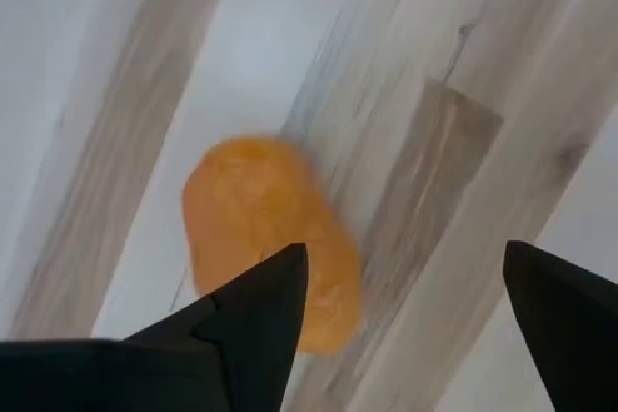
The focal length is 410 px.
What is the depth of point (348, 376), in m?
0.210
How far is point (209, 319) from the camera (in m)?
0.065
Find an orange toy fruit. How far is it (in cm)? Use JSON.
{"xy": [255, 209], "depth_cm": 13.6}
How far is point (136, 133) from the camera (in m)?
0.176
